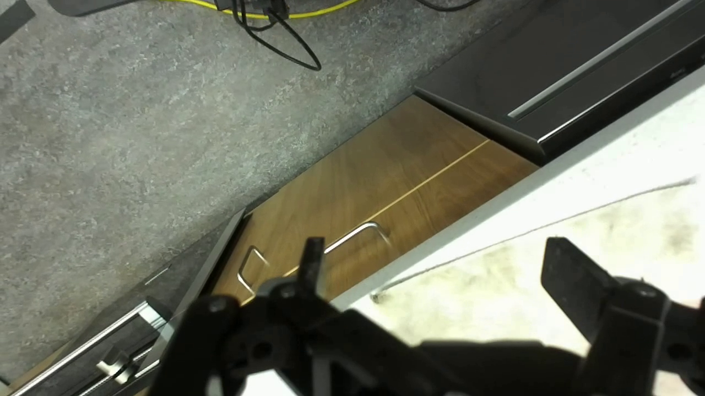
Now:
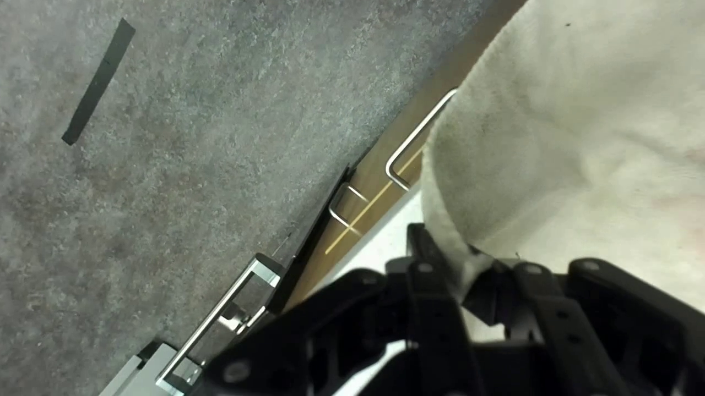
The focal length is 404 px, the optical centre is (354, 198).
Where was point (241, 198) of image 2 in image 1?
[118, 214]
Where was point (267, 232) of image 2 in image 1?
[140, 254]
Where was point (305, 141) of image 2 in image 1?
[204, 173]
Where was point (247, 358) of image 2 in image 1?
on the gripper
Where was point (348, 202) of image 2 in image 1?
[251, 265]
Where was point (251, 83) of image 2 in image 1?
[160, 105]
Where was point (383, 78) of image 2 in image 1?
[292, 136]
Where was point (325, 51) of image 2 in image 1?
[244, 97]
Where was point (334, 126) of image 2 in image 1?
[236, 166]
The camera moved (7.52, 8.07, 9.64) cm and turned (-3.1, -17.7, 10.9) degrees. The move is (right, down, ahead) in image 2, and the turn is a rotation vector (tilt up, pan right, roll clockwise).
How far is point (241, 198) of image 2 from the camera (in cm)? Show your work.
Same point in image 1: (118, 214)
Lens distortion: small
Corrected for the turn = (118, 214) rotated by (3.1, 17.7, -10.9) degrees = (268, 220)
Parallax in x = 268 - 241 = 27 px
Pixels from centre = 268 - 354 = -86 px
Depth = (focal length * move right - pixels from centre * move ahead) / parallax = (404 * 7.52 - (-86) * 9.64) / 27 = (3038.08 - (-829.04)) / 27 = 3867.12 / 27 = 143.2 cm
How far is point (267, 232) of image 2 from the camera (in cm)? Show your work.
Same point in image 1: (140, 254)
Lens distortion: small
Corrected for the turn = (140, 254) rotated by (3.1, 17.7, -10.9) degrees = (292, 252)
Parallax in x = 292 - 267 = 25 px
Pixels from centre = 292 - 354 = -62 px
Depth = (focal length * move right - pixels from centre * move ahead) / parallax = (404 * 7.52 - (-62) * 9.64) / 25 = (3038.08 - (-597.68)) / 25 = 3635.76 / 25 = 145.4 cm
